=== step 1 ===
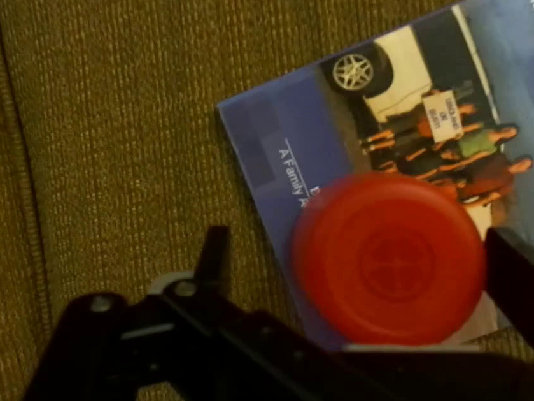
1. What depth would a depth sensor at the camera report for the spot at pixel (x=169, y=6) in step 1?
Around 257 millimetres.
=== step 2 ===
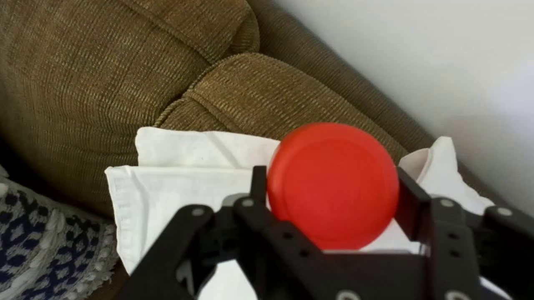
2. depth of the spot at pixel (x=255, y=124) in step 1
Around 246 millimetres.
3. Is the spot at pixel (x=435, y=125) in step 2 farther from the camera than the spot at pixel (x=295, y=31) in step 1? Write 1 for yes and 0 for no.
1
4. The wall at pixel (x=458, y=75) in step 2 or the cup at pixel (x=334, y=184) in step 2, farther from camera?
The wall.
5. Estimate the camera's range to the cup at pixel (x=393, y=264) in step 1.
Around 159 millimetres.
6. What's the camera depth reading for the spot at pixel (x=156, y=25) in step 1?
Around 257 millimetres.
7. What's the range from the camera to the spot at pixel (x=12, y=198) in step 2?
Around 368 millimetres.
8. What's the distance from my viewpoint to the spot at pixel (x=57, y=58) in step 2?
Around 328 millimetres.
